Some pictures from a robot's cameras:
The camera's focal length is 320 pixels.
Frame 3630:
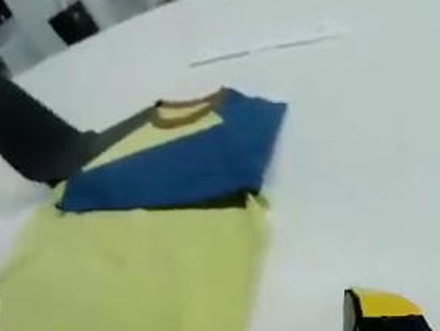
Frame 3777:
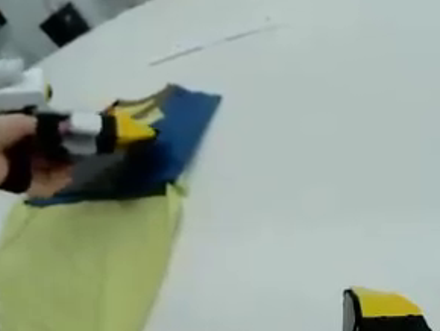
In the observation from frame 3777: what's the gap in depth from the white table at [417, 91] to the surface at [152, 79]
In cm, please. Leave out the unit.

29.6

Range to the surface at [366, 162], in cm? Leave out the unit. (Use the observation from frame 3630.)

29.4

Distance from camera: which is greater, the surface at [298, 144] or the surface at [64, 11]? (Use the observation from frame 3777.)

surface at [64, 11]

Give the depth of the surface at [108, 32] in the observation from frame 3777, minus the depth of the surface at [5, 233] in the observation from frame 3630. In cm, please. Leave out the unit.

63.0

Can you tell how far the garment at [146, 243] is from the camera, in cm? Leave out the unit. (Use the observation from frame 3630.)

32.6

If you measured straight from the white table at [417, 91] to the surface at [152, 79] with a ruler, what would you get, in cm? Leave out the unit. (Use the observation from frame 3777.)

44.6

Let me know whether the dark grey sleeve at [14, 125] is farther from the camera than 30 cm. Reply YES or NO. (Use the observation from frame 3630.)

YES

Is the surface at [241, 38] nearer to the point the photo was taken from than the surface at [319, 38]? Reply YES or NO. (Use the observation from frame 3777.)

NO

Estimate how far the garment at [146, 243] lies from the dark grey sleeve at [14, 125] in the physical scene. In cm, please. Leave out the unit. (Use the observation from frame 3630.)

29.6

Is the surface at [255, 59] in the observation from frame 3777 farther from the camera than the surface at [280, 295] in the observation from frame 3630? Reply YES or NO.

YES

